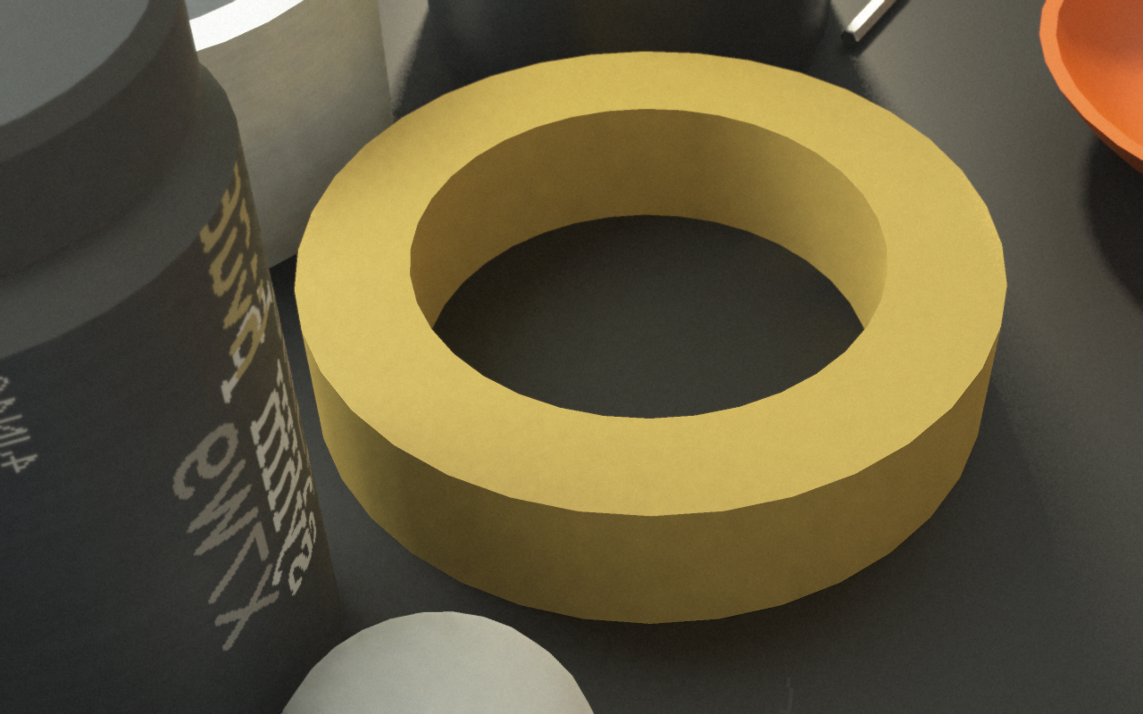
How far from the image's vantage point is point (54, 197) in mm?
141

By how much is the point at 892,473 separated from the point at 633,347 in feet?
0.203

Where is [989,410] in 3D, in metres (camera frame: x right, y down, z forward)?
(0.068, 0.009, 0.259)

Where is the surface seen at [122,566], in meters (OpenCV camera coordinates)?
(-0.047, 0.022, 0.168)

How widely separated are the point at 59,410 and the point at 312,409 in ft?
0.371

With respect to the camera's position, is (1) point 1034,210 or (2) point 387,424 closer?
(2) point 387,424

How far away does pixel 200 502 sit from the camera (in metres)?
0.172

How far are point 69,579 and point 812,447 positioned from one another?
0.339 ft

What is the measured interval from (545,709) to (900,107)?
18.2cm

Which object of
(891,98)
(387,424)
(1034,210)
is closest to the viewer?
(387,424)

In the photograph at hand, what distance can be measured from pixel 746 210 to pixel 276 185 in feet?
0.278

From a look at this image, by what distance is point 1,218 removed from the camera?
0.139m

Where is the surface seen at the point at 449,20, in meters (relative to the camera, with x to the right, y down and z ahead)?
(-0.025, -0.069, 0.328)

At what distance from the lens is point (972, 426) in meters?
0.244

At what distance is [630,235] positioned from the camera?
0.294m

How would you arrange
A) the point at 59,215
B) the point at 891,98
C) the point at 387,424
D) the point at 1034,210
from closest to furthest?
the point at 59,215 → the point at 387,424 → the point at 1034,210 → the point at 891,98

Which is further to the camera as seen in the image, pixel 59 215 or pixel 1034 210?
pixel 1034 210

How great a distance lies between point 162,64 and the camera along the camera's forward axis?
0.488ft

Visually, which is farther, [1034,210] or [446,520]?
[1034,210]

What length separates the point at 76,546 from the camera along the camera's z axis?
163 mm

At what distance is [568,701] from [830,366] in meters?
0.074

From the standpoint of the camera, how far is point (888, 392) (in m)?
0.229

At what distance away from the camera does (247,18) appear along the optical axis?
0.262 meters
